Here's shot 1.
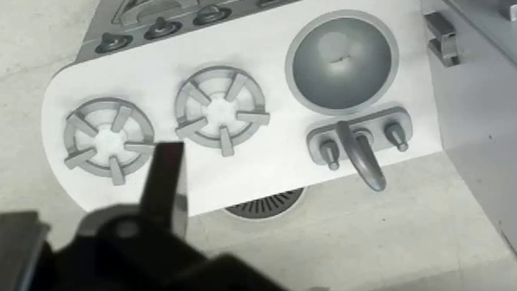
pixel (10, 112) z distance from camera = 1460 mm
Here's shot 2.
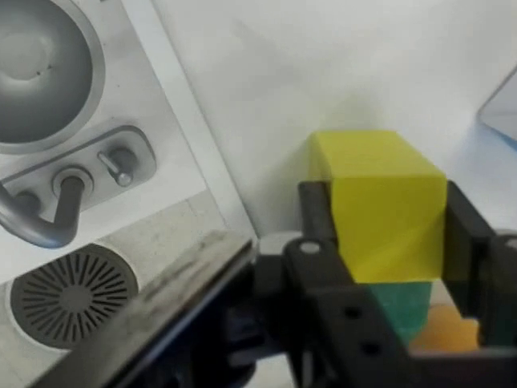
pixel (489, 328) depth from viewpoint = 126 mm
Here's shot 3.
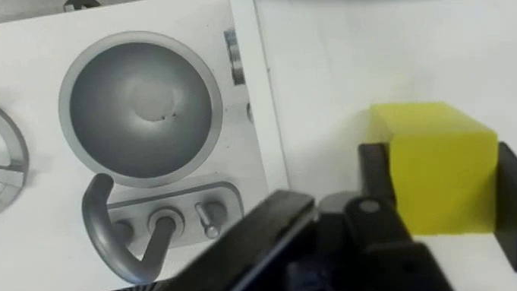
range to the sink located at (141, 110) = 651 mm
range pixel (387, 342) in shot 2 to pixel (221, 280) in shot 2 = 37 mm
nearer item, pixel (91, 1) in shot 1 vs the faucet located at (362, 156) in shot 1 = the faucet located at (362, 156) in shot 1
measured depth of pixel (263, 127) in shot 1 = 958 mm
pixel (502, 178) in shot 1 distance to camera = 749 mm
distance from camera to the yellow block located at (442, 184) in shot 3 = 153 mm
